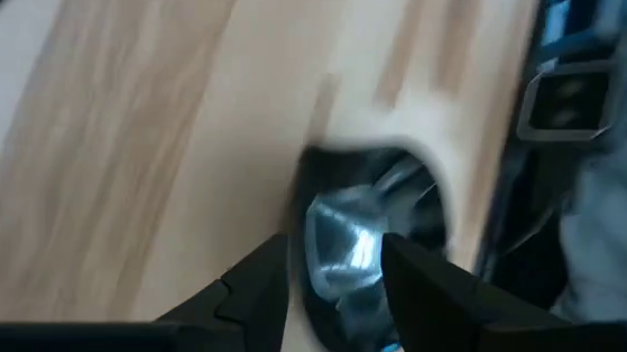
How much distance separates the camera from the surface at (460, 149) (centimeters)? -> 20.9 cm.
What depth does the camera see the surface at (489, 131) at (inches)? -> 8.8 in.
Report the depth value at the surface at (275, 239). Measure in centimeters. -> 10.0 cm.
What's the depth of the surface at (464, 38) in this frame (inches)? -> 8.1 in.
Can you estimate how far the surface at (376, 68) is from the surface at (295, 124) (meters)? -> 0.051 m.
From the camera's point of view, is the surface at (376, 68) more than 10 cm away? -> Yes.
